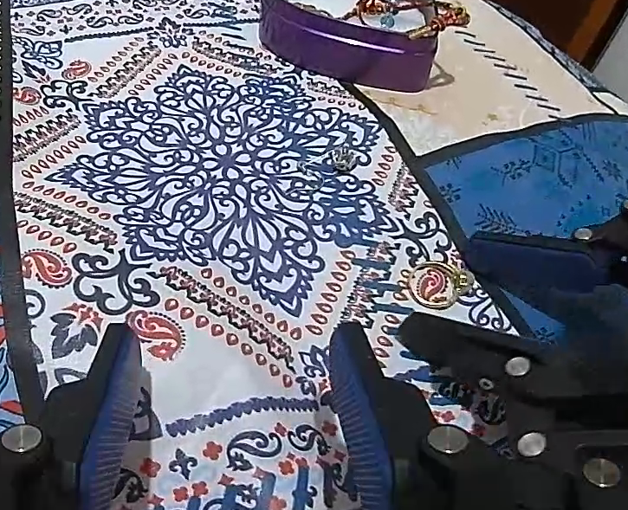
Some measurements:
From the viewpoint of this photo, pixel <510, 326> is 19.0 centimeters away.
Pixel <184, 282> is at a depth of 16.4 centimeters.
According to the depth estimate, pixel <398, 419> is 9.1 centimeters from the camera.
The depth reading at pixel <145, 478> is 12.6 centimeters.
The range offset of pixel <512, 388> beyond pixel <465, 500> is 6.7 centimeters.
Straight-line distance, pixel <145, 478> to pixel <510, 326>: 13.6 centimeters.
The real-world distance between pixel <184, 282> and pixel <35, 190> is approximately 6.9 centimeters.
